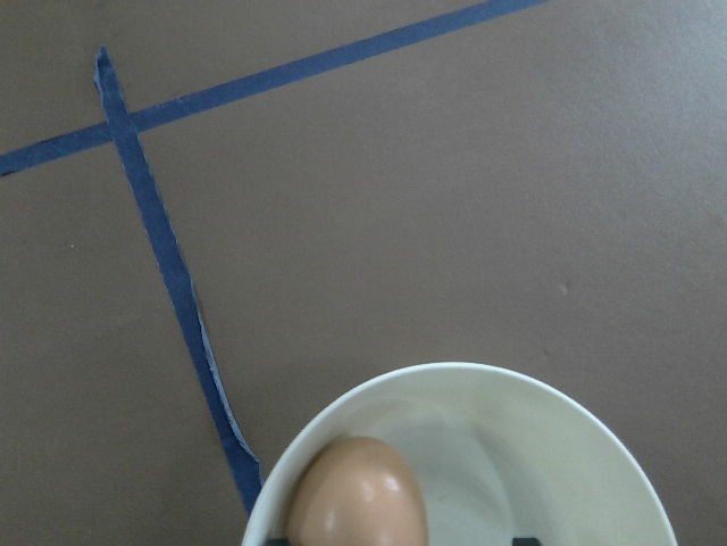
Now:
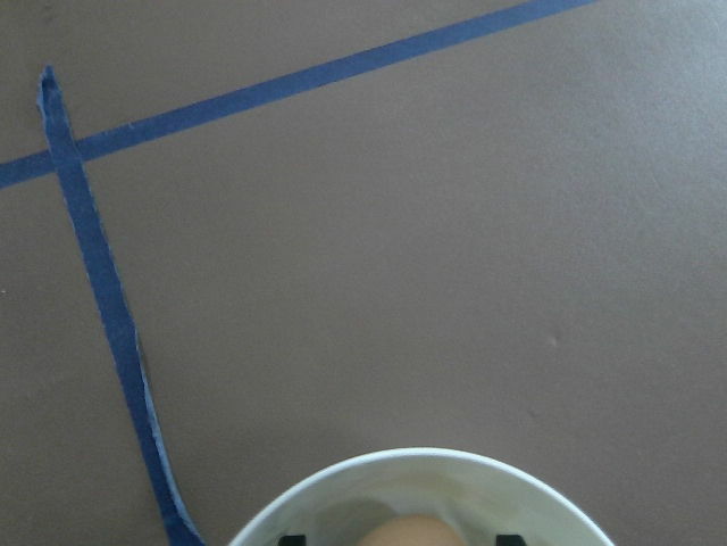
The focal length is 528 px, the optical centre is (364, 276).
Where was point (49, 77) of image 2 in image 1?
[104, 57]
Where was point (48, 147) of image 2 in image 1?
[106, 119]
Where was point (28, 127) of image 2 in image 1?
[88, 102]
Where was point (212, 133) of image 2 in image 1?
[253, 106]
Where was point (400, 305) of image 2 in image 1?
[426, 257]
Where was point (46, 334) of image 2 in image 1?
[111, 283]
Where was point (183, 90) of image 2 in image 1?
[225, 68]
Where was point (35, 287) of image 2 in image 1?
[100, 242]
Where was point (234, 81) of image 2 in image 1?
[271, 59]
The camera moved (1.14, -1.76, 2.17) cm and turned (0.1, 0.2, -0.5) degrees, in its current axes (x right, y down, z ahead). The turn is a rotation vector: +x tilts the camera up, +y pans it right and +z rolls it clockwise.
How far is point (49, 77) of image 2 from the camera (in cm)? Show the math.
In image 1: (104, 57)
Lens distortion: small
Without the rotation = (104, 57) rotated by (-0.1, -0.2, 0.5) degrees = (104, 55)
Shift in x = 104 − 49 = 55 px
Pixels from centre = 104 − 364 = -260 px
Depth = (focal length × move right − pixels from centre × move ahead) ÷ shift = (528 × 1.14 − (-260) × 2.17) ÷ 55 = (601.92 − (-564.2)) ÷ 55 = 1166.12 ÷ 55 = 21.2 cm
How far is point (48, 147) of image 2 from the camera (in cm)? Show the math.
In image 1: (106, 119)
Lens distortion: small
Without the rotation = (106, 119) rotated by (-0.1, -0.2, 0.5) degrees = (105, 117)
Shift in x = 105 − 48 = 57 px
Pixels from centre = 105 − 364 = -259 px
Depth = (focal length × move right − pixels from centre × move ahead) ÷ shift = (528 × 1.14 − (-259) × 2.17) ÷ 57 = (601.92 − (-562.03)) ÷ 57 = 1163.95 ÷ 57 = 20.4 cm
